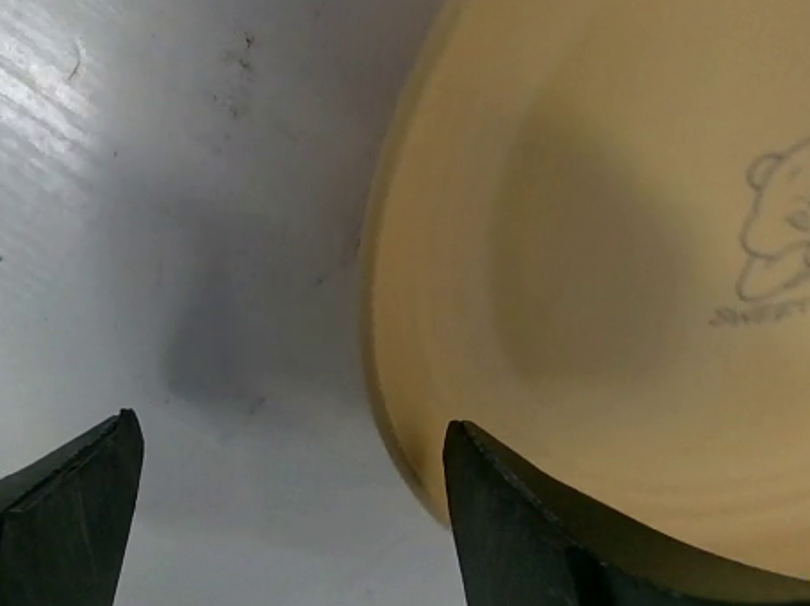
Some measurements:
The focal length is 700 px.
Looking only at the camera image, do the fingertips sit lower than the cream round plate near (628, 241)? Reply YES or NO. YES.
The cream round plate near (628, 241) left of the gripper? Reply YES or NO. NO
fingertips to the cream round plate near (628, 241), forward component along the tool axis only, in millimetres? 34 mm forward.
